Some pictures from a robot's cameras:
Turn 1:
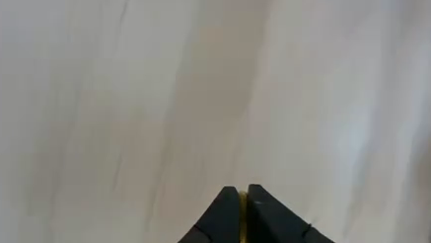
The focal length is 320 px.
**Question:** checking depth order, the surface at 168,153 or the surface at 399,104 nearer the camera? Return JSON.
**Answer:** {"result": "surface at 168,153"}

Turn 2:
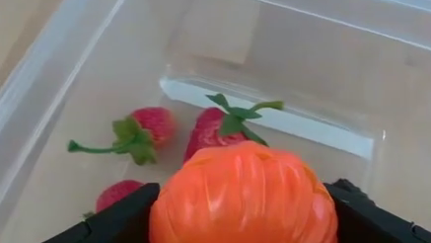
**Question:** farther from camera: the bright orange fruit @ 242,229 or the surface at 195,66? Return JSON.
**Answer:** {"result": "surface at 195,66"}

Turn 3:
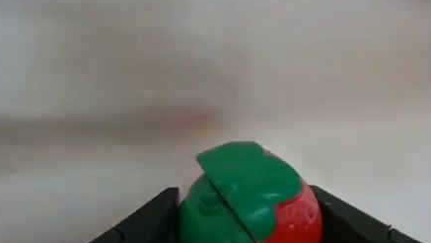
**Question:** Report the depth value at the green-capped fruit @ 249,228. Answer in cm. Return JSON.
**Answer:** {"result_cm": 7.7}

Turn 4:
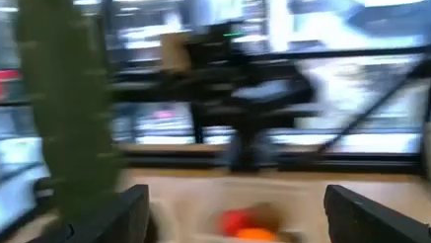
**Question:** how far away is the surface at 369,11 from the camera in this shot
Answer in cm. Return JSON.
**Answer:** {"result_cm": 222.6}

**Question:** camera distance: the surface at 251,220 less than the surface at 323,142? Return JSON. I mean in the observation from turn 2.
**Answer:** {"result": true}

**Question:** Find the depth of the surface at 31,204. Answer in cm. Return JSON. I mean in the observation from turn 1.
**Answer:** {"result_cm": 15.8}

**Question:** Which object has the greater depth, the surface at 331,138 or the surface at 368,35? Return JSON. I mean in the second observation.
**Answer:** {"result": "surface at 331,138"}

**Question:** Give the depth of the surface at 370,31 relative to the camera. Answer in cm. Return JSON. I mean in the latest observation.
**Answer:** {"result_cm": 225.3}

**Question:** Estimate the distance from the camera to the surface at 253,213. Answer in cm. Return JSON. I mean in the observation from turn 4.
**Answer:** {"result_cm": 52.5}

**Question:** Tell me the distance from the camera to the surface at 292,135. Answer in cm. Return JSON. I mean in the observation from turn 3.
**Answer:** {"result_cm": 13.6}

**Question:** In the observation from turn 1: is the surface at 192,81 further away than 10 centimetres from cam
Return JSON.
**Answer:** {"result": true}

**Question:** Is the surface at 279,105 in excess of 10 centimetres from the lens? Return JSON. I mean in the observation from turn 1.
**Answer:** {"result": true}

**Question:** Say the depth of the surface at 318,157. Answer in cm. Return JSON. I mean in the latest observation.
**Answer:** {"result_cm": 73.7}

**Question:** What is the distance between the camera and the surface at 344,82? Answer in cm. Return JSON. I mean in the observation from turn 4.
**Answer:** {"result_cm": 230.7}

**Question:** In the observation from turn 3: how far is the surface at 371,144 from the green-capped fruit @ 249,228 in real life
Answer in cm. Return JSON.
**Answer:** {"result_cm": 10.3}

